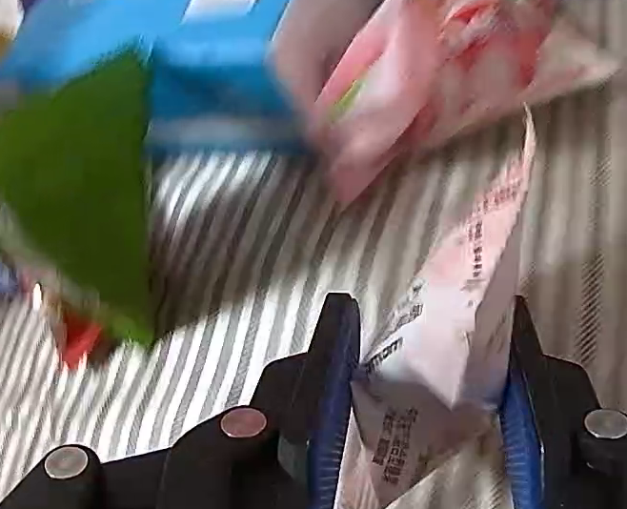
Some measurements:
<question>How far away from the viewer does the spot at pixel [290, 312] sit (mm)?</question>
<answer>approx. 173 mm</answer>
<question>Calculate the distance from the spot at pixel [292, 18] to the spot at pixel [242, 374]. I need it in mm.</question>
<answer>approx. 104 mm</answer>
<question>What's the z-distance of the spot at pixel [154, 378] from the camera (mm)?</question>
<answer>approx. 184 mm</answer>
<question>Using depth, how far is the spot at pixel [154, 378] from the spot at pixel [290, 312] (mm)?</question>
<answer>approx. 52 mm</answer>
